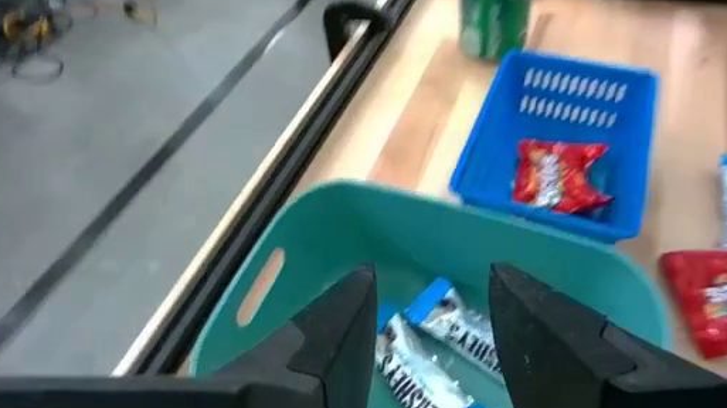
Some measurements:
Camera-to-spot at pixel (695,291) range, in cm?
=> 26.6cm.
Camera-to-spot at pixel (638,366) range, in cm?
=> 5.8cm.
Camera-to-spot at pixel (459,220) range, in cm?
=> 25.3cm.
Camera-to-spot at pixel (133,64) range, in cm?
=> 207.5cm.
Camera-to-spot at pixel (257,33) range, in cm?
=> 208.1cm.
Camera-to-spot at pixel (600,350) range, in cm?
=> 6.3cm.
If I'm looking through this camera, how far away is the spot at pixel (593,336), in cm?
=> 6.7cm.
